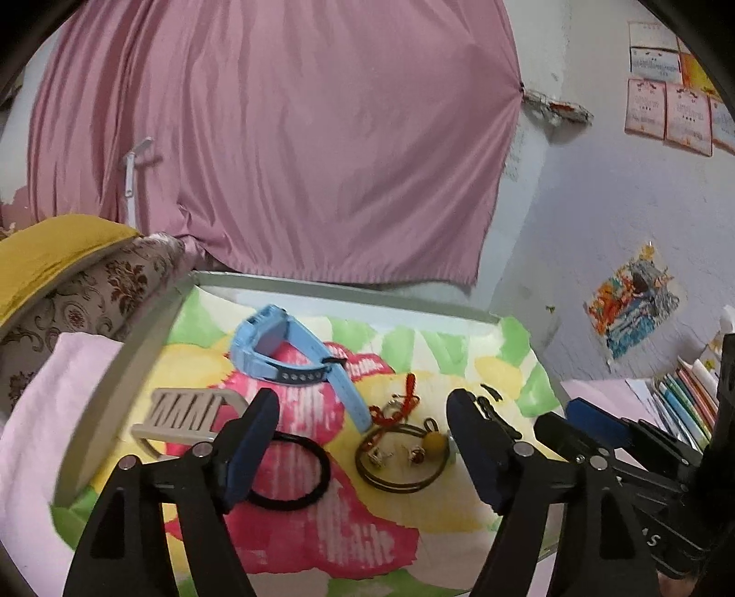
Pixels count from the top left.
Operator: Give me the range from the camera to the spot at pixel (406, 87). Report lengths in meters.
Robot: about 0.75 m
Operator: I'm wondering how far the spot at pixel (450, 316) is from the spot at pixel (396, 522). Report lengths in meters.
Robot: about 0.22 m
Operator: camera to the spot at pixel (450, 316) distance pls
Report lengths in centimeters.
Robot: about 30 cm
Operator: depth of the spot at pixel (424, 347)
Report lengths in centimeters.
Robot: about 27 cm
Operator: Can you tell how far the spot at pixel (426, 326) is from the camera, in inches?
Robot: about 12 in
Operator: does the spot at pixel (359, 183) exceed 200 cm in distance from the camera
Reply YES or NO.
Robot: NO
